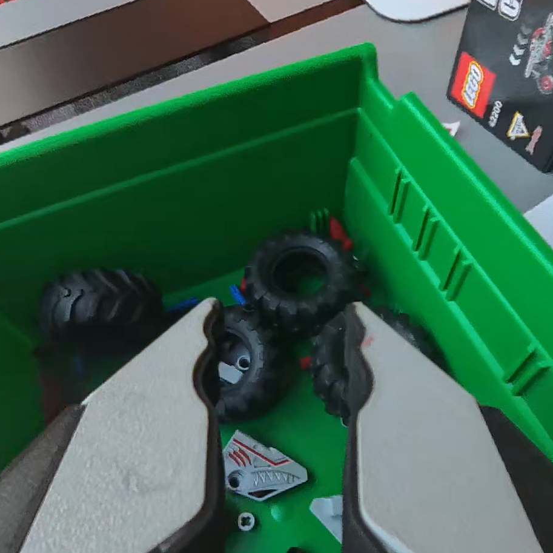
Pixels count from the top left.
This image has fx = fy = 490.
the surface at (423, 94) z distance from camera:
36.5 centimetres
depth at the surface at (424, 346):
21.3 centimetres
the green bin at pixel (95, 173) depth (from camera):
21.3 centimetres
